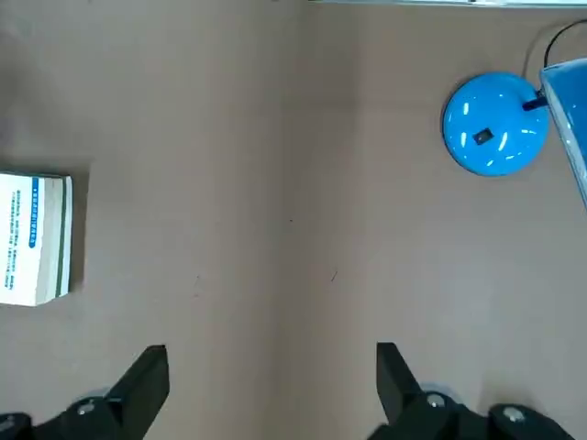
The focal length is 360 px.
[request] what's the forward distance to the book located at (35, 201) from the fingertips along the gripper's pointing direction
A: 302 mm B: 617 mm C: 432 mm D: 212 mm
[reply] A: 302 mm
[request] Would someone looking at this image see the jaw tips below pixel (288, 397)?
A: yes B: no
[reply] B: no
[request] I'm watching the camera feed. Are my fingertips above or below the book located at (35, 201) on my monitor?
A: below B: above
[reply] A: below
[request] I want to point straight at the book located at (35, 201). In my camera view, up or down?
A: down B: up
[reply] B: up
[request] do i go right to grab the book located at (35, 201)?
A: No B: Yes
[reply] A: No
